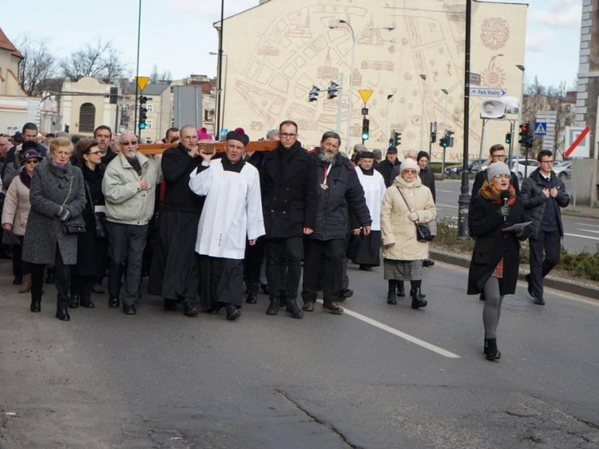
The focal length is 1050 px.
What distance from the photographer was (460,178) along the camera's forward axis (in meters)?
77.0

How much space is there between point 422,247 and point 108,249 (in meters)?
3.69

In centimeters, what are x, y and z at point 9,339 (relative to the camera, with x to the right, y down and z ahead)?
(-261, 103, 942)

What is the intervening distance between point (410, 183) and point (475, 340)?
277cm

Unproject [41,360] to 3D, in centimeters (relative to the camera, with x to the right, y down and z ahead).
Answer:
(-209, 111, 852)

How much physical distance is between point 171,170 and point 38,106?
66547 mm

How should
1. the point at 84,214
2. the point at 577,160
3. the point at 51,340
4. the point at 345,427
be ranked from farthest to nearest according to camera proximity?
the point at 577,160 → the point at 84,214 → the point at 51,340 → the point at 345,427

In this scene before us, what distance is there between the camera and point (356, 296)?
13.3 metres

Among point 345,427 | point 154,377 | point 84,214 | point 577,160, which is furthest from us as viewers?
point 577,160

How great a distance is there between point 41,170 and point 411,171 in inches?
169

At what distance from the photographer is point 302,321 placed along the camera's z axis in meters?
11.0

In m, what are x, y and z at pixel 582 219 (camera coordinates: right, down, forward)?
(9.59, -0.16, 35.49)

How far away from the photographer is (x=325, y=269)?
37.9 feet

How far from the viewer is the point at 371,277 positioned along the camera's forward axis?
50.6ft

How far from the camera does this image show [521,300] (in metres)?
13.6

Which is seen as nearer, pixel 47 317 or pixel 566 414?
pixel 566 414

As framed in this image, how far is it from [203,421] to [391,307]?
233 inches

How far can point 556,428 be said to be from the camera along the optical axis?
22.6 feet

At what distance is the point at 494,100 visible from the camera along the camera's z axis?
820 inches

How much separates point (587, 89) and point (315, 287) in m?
32.6

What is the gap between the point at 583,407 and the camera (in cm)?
756

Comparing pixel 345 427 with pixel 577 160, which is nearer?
pixel 345 427

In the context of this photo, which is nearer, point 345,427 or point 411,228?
point 345,427
